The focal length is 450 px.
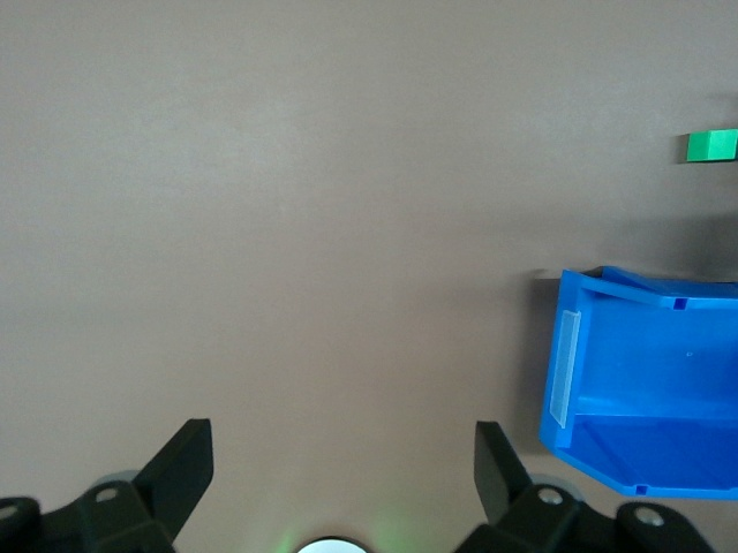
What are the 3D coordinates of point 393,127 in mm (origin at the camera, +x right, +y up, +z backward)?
(27, 193, -558)

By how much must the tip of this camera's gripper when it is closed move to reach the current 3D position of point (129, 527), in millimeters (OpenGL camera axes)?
(-39, 12, 74)

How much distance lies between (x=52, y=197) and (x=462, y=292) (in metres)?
0.562

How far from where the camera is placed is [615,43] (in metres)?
0.529

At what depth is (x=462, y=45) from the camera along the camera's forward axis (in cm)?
53.4

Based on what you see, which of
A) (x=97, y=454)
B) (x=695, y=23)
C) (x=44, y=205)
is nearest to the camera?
(x=695, y=23)

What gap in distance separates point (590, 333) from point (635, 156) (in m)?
0.238

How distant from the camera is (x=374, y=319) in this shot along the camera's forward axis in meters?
0.614

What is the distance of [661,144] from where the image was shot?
553 millimetres

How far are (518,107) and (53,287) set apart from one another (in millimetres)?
665

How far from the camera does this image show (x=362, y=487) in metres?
0.673

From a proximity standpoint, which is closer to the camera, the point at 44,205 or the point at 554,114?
the point at 554,114

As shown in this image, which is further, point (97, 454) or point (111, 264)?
point (97, 454)

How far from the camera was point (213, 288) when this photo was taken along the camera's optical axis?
2.002 ft

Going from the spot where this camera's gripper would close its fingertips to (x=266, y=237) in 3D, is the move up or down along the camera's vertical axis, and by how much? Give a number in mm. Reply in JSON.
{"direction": "up", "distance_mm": 120}

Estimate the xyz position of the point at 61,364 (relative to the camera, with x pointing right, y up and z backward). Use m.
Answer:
(-0.450, -0.121, -0.641)

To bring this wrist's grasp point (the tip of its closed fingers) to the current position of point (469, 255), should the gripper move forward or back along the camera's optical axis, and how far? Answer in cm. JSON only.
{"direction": "forward", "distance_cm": 42.7}

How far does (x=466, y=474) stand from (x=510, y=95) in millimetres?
531

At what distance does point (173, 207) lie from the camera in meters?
0.588

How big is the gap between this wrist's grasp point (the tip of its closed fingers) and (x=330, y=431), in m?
0.516

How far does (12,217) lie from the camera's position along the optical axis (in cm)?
59.6

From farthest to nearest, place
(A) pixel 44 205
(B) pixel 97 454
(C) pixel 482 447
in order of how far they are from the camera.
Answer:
(B) pixel 97 454, (A) pixel 44 205, (C) pixel 482 447

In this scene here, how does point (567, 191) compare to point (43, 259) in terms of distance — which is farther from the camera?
point (43, 259)

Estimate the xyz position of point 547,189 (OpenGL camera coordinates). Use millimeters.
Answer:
(223, 118, -569)

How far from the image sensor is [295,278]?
0.604 m

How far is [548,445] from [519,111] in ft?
1.436

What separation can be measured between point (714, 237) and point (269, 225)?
582 millimetres
